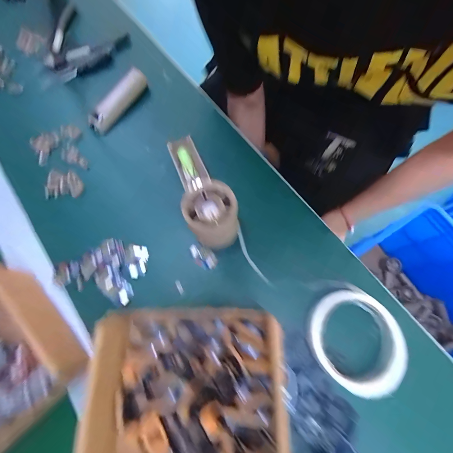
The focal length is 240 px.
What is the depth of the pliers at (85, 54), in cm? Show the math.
Edges: (46, 87), (128, 33)
Real size across the view ~ 16.3 cm
Size in the image = sqrt((128 - 46)**2 + (87 - 33)**2) = 98 px
Depth = focal length * real size / size in the image = 240 * 16.3 / 98 = 39.9 cm
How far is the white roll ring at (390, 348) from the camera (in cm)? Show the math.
Edges: (315, 303), (401, 383)
Real size across the view ~ 12.3 cm
Size in the image = sqrt((401 - 315)**2 + (383 - 303)**2) = 117 px
Depth = focal length * real size / size in the image = 240 * 12.3 / 117 = 25.2 cm
